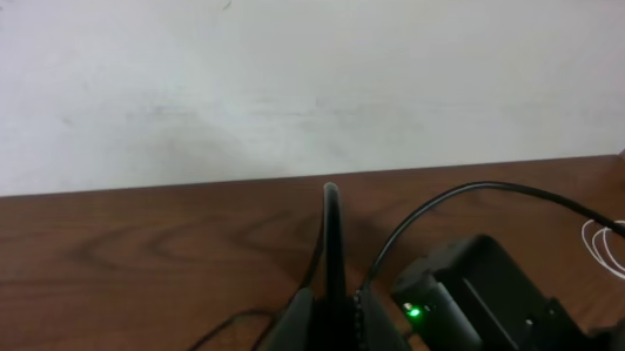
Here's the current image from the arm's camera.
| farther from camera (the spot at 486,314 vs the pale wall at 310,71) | the pale wall at 310,71 |
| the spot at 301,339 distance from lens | 0.068m |
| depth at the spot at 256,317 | 0.494m |
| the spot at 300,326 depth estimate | 0.073m |
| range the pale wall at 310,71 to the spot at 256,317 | 0.323m |
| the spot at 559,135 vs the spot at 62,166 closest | the spot at 62,166 |
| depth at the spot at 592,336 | 0.192m |
